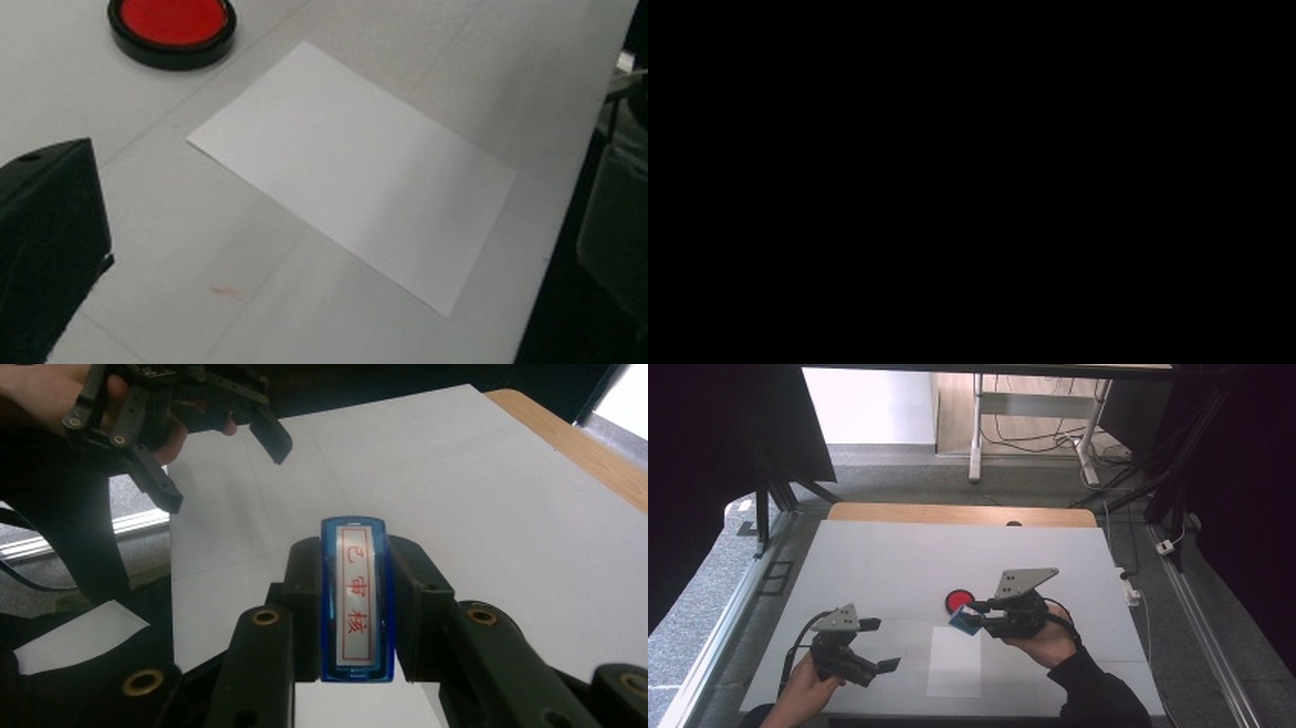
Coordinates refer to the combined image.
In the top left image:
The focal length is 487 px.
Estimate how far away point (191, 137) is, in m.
0.24
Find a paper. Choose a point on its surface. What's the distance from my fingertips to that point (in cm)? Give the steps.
Where the fingertips would meet: at (332, 181), depth: about 10.8 cm
Paper: at (362, 170), depth: about 25.2 cm
Forward = object depth - fingertip depth = 25.2 - 10.8 = 14.4 cm
Right of the fingertips: about 2.2 cm
Down from the fingertips: about -1.2 cm
Total distance = sqrt(forward^2 + right^2 + down^2) = sqrt(14.4^2 + 2.2^2 + (-1.2)^2) = 14.6 cm
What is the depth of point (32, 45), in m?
0.25
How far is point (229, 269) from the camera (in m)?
0.21
